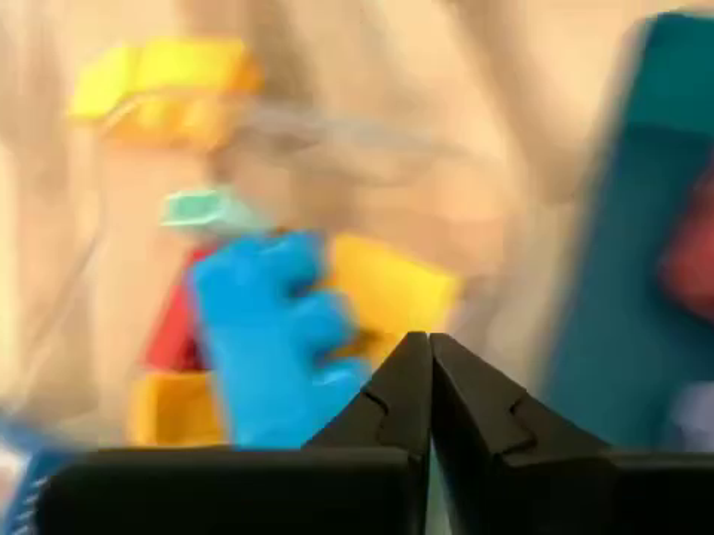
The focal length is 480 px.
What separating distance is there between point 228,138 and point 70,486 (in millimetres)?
300

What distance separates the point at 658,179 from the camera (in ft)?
0.81

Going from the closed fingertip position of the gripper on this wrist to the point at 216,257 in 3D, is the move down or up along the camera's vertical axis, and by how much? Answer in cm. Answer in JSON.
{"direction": "up", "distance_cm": 2.4}

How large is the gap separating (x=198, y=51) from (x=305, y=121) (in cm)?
7.6

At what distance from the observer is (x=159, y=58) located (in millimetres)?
306

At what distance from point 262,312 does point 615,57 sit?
25.1 cm

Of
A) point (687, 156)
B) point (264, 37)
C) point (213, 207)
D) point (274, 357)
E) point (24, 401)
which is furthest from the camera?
point (264, 37)

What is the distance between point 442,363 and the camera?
0.09 metres

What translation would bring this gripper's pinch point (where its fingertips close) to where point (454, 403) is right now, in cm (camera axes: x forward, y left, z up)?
(-3.2, 0.1, -0.3)

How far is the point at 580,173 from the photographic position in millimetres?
259

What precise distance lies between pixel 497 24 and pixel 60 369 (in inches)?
13.27

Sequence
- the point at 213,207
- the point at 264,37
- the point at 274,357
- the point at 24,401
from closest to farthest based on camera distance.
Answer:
the point at 274,357 → the point at 213,207 → the point at 24,401 → the point at 264,37

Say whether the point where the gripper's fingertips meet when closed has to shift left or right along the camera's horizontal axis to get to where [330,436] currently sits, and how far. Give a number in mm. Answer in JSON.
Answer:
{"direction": "left", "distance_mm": 20}

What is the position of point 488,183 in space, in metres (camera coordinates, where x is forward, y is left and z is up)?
(0.269, -0.075, 0.047)

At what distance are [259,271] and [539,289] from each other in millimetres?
142

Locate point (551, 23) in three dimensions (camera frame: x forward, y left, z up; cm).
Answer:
(29.1, -12.0, 15.2)

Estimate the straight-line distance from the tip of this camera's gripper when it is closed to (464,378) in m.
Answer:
0.03

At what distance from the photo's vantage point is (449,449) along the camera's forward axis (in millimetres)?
82

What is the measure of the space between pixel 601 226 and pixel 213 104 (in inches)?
9.13

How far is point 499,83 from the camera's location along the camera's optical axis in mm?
286

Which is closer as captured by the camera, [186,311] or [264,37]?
[186,311]

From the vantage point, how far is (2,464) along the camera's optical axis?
251 mm

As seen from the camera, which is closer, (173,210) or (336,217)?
(173,210)

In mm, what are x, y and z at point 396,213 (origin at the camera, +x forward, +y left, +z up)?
(275, -23, 31)

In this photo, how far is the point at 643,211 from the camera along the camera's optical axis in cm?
24.5

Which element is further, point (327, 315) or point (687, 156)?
point (687, 156)

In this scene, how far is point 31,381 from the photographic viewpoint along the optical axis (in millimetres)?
289
